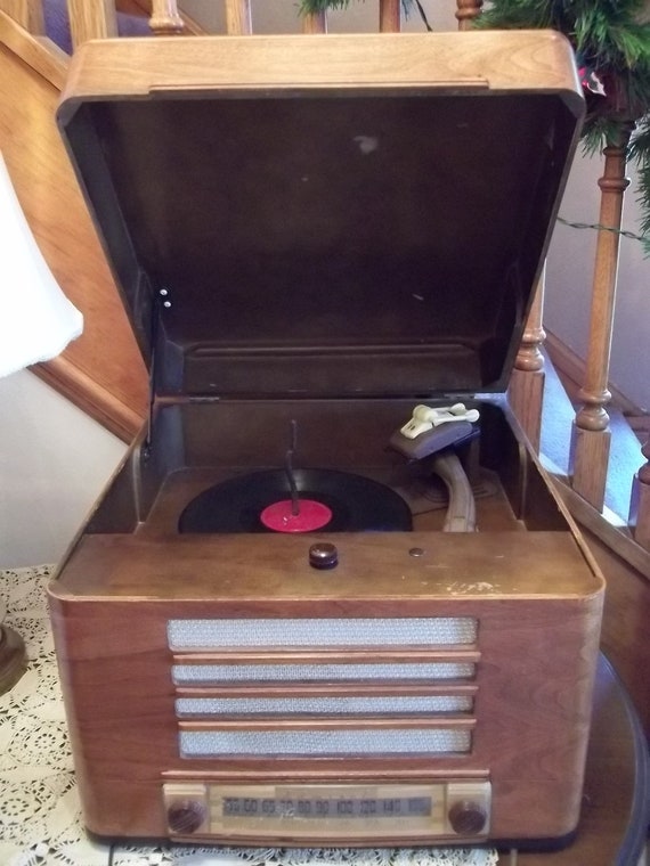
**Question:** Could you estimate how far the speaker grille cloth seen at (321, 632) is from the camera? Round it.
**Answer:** Along the camera's viewing axis, the speaker grille cloth seen at (321, 632) is 38 inches out.

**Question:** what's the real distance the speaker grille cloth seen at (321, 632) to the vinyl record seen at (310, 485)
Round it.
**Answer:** A straight line from the speaker grille cloth seen at (321, 632) to the vinyl record seen at (310, 485) would be 13 inches long.

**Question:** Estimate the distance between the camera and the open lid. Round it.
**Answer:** The camera sees the open lid at a depth of 47 inches.

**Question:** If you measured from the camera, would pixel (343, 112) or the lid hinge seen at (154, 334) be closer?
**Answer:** Pixel (343, 112) and the lid hinge seen at (154, 334) differ in depth, and the closer of them is pixel (343, 112).

